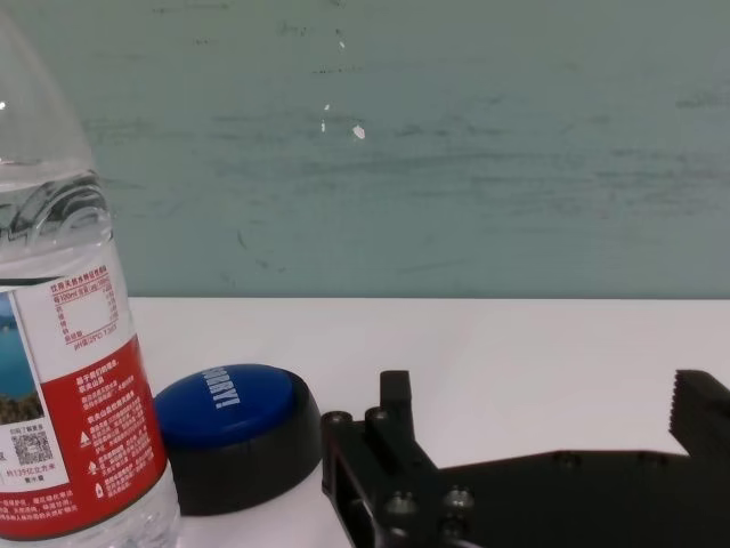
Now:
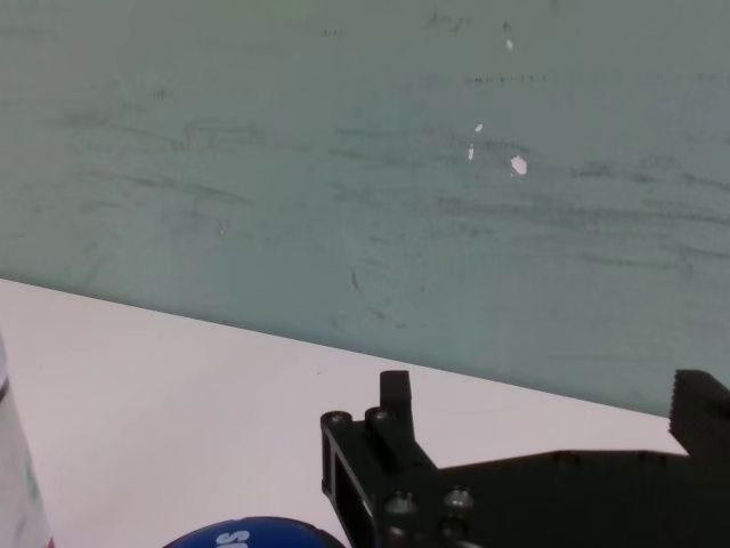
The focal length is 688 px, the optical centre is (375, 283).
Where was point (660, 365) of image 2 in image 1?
[471, 263]
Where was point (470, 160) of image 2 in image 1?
[323, 132]
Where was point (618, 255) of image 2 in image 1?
[434, 189]
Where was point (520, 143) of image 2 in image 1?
[358, 116]
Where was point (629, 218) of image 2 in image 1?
[437, 162]
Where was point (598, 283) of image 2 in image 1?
[423, 211]
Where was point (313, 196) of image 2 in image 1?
[198, 175]
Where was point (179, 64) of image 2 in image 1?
[66, 75]
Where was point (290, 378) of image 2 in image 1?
[198, 320]
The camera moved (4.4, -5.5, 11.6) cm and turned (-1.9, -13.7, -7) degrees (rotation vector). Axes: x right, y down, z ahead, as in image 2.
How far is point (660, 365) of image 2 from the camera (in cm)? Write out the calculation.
Same point in image 1: (471, 263)
Lens distortion: small
Without the rotation = (471, 263) rotated by (1.9, 13.7, 7) degrees = (651, 261)
Parallax in y = 261 − 365 = -104 px
Pixels from centre = 261 − 283 = -22 px
Depth = (focal length × move down − pixels from centre × move ahead) ÷ parallax = (688 × (-5.5) − (-22) × 11.6) ÷ (-104) = (-3784 − (-255.2)) ÷ (-104) = -3528.8 ÷ (-104) = 33.9 cm
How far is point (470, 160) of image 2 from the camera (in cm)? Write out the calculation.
Same point in image 1: (323, 132)
Lens distortion: small
Without the rotation = (323, 132) rotated by (1.9, 13.7, 7) degrees = (509, 110)
Parallax in y = 110 − 160 = -50 px
Pixels from centre = 110 − 283 = -173 px
Depth = (focal length × move down − pixels from centre × move ahead) ÷ parallax = (688 × (-5.5) − (-173) × 11.6) ÷ (-50) = (-3784 − (-2006.8)) ÷ (-50) = -1777.2 ÷ (-50) = 35.5 cm
